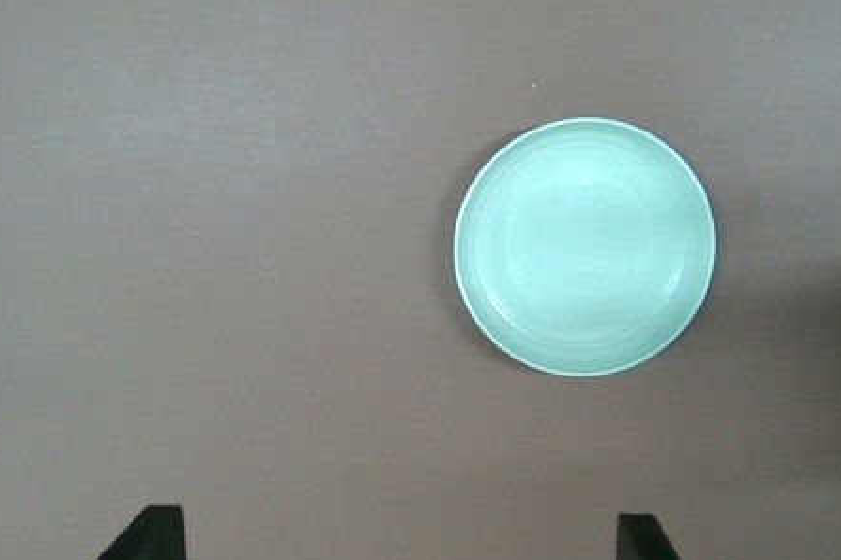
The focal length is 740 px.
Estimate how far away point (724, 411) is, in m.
0.55
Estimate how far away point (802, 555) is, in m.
0.56
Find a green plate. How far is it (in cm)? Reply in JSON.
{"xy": [586, 226], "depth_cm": 53.5}
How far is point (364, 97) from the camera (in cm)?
53.2
